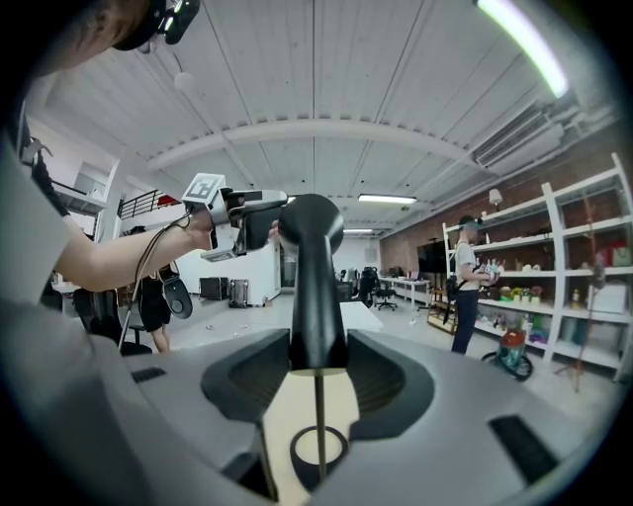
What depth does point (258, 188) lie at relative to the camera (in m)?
2.704

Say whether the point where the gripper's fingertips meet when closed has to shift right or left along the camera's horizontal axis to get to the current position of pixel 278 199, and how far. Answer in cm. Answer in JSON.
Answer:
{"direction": "left", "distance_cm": 6.3}

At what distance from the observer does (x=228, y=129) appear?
1256 millimetres

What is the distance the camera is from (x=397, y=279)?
4.182 meters

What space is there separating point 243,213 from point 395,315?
140.35 inches

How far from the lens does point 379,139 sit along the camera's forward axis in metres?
1.386

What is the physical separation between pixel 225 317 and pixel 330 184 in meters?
3.790

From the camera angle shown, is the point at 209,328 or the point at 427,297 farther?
the point at 427,297

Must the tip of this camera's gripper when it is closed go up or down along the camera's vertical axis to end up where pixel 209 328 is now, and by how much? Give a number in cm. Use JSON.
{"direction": "down", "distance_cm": 130.5}

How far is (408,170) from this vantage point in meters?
2.118

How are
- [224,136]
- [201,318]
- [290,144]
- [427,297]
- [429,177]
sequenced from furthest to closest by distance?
[427,297] > [201,318] > [429,177] > [290,144] > [224,136]

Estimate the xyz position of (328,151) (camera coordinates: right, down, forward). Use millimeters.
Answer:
(129, -1505, 1841)

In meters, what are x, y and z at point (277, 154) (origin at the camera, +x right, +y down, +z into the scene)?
(-0.606, -1.492, 1.852)

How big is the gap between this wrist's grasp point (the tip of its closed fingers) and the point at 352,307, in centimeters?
158.1

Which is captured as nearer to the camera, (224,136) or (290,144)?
(224,136)

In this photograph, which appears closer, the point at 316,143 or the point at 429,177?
the point at 316,143

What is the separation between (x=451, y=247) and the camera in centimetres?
229.6

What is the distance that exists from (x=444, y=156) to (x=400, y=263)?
141.45 inches

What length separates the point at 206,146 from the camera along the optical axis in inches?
49.68

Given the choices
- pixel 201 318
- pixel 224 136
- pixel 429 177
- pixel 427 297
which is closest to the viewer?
pixel 224 136

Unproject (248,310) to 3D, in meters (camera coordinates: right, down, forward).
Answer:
(-1.971, 1.455, 3.811)

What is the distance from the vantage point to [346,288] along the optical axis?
2845 millimetres

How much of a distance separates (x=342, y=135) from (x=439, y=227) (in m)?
3.116

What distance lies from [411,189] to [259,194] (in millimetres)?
3482

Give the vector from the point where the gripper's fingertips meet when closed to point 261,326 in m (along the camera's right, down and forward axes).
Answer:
(-1.156, 1.313, 2.633)

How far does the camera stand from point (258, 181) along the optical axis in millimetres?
2481

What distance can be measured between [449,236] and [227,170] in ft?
13.548
